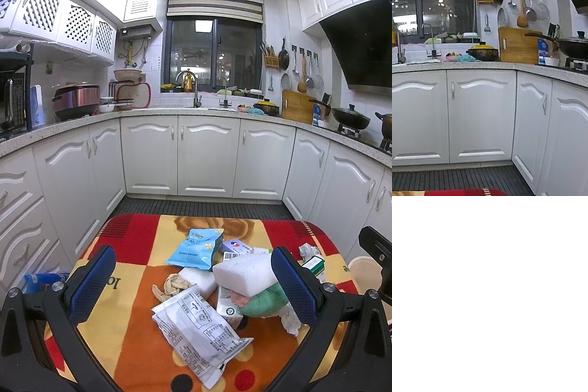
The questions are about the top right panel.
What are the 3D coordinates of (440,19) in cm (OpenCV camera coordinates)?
(-41.9, -77.3, 194.7)

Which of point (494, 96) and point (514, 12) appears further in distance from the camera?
point (514, 12)

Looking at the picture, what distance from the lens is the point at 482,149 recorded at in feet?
4.934

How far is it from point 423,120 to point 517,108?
63.5 centimetres

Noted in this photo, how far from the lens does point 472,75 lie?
138.6cm

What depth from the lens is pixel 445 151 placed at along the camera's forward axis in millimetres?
1438

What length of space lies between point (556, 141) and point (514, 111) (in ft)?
1.808

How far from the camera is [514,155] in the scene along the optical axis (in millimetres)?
1511

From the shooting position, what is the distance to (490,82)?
1.424 meters

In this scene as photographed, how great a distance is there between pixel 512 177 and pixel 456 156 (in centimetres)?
42.0

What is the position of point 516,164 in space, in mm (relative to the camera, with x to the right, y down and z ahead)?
(198, 443, 1440)

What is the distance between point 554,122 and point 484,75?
0.584 meters

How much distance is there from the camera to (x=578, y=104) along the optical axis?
0.821 m

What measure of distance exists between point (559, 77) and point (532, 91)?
0.347 m

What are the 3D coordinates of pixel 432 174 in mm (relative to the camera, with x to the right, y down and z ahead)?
(-394, 527, 1385)

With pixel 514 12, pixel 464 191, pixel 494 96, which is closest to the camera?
pixel 464 191

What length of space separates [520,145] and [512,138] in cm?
13.5

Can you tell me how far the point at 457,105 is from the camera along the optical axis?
139.4 centimetres

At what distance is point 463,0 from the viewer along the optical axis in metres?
1.975

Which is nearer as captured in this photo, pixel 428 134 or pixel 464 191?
pixel 464 191

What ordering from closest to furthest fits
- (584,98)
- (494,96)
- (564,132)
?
1. (584,98)
2. (564,132)
3. (494,96)

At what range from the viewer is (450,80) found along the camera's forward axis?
53.32 inches

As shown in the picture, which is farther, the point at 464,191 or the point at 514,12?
the point at 514,12
